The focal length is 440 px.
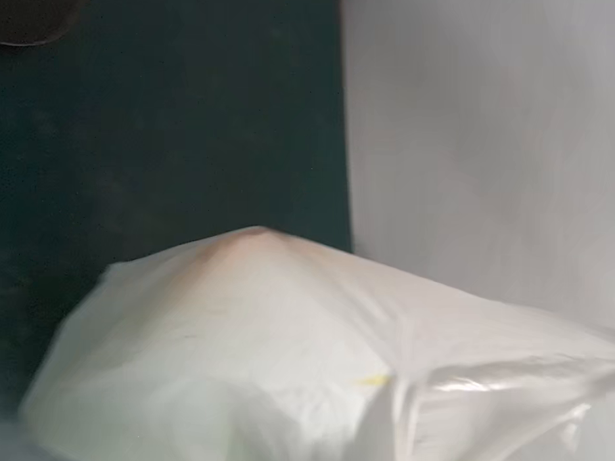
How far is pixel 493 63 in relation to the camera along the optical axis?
63.6 centimetres

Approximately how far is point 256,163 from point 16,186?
0.25m

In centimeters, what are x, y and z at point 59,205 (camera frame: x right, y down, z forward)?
(-19.2, -1.5, 38.4)

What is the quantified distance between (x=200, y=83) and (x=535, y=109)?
0.44 m

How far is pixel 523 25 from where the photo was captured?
0.61 metres

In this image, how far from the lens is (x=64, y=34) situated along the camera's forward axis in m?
0.40

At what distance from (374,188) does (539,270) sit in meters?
0.30

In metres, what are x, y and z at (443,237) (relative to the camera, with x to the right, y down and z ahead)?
(0.223, 0.012, 0.696)

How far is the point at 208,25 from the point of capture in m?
0.51

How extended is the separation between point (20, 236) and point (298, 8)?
17.14 inches

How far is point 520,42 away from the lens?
61.3 centimetres

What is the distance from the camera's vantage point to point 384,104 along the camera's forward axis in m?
0.74

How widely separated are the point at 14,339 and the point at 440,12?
65.1cm

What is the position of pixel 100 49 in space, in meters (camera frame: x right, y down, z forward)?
(-0.169, -0.139, 0.417)

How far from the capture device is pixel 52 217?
1.246 feet

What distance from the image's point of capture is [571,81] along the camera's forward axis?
22.72 inches

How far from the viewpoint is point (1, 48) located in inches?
14.22
